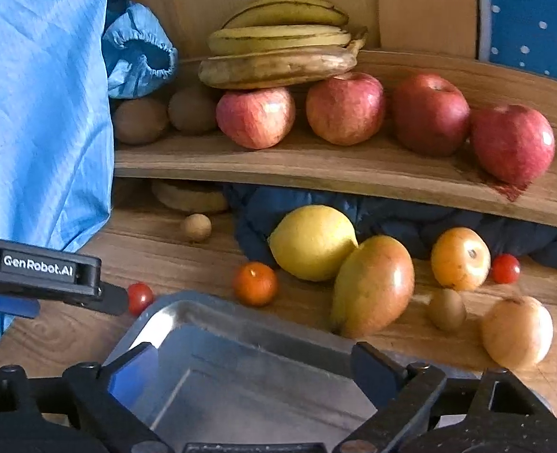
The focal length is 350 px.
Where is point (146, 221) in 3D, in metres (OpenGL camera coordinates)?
(-0.138, 0.007, -0.358)

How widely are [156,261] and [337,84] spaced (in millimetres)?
215

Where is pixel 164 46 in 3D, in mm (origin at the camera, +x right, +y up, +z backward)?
(-106, 178, -304)

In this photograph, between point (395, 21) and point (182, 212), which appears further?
point (182, 212)

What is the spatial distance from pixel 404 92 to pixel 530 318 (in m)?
0.183

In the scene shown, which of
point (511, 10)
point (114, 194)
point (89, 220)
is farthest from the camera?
point (114, 194)

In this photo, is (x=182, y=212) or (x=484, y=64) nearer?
(x=484, y=64)

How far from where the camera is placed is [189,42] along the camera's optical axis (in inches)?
13.36

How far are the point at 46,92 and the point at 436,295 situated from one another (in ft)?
1.226

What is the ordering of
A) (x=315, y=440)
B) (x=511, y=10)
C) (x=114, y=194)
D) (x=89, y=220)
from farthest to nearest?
(x=114, y=194), (x=89, y=220), (x=511, y=10), (x=315, y=440)

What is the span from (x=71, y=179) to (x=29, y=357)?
0.543ft

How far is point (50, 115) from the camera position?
27.5 centimetres

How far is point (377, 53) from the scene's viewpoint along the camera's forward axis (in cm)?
28.1

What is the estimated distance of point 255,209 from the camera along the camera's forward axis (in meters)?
0.292

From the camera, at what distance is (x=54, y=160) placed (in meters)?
0.274

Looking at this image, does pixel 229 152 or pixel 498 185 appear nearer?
pixel 498 185

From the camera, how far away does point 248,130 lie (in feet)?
0.895

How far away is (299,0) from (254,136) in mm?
134

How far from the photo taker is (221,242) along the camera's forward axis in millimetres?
319

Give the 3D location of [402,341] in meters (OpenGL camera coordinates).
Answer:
(0.084, -0.075, -0.221)

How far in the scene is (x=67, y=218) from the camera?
322 mm

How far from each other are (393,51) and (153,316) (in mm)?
301

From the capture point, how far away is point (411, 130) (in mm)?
254
